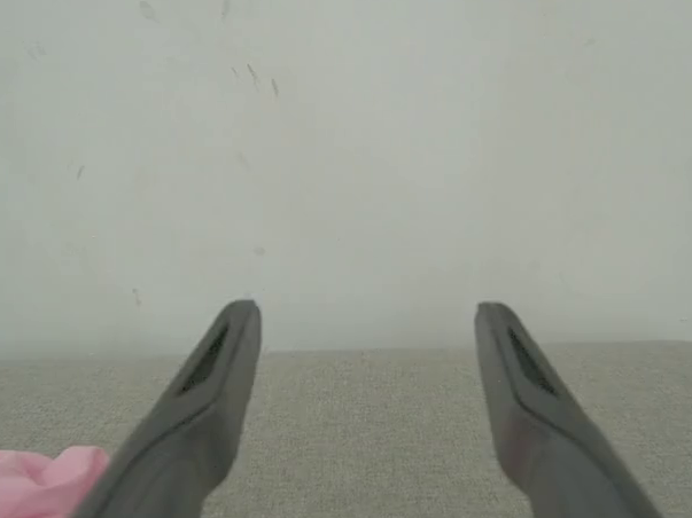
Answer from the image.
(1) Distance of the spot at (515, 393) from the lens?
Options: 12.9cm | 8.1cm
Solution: 8.1cm
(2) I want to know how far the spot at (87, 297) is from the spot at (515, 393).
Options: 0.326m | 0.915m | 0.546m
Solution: 0.546m
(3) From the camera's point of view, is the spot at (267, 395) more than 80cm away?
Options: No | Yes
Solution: No
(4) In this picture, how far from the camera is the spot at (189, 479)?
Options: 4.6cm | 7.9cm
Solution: 7.9cm
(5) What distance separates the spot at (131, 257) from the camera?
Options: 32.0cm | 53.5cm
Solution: 53.5cm
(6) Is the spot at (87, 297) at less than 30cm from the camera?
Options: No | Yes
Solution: No
